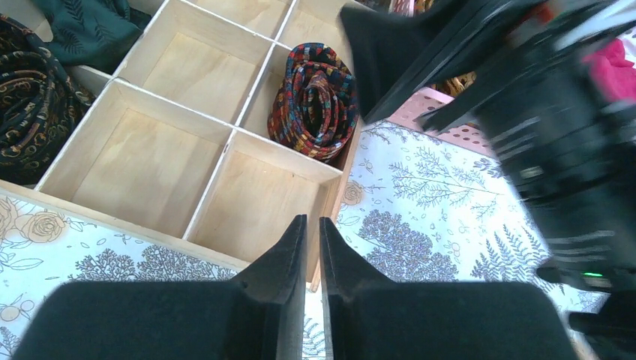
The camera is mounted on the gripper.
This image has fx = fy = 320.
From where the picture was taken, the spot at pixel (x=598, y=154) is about 5.5 in away.
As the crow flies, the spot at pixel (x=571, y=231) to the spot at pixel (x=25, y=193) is 13.2 in.
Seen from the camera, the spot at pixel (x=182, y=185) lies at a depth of 12.2 in.
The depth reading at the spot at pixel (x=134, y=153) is 11.9 in.
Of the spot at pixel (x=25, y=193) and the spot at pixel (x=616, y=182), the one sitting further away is the spot at pixel (x=25, y=193).
